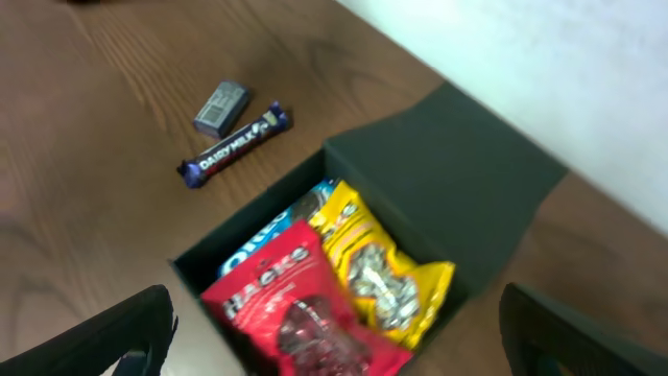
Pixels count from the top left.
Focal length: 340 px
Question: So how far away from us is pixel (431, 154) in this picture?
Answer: 39.7 centimetres or so.

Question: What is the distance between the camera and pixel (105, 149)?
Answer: It's 43.4 centimetres away.

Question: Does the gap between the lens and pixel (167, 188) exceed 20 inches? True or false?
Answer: false

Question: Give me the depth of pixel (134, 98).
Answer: I'd estimate 47.1 centimetres.

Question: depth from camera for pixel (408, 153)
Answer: 38.2 centimetres or so.

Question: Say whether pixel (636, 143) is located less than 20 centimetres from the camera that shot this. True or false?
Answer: false

